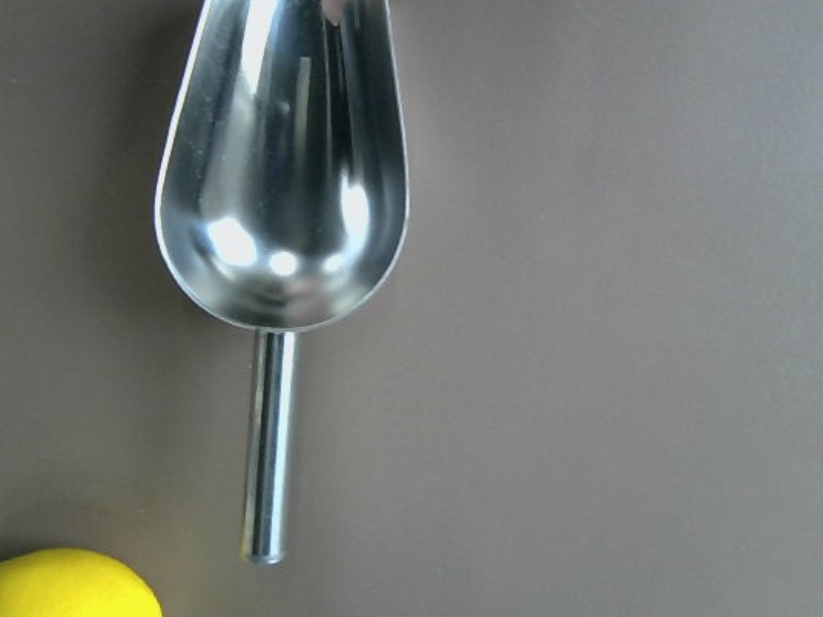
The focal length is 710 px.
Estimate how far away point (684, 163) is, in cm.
31.1
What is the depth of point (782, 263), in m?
0.319
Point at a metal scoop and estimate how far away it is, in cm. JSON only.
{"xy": [283, 189], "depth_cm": 28.9}
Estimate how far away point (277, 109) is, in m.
0.286
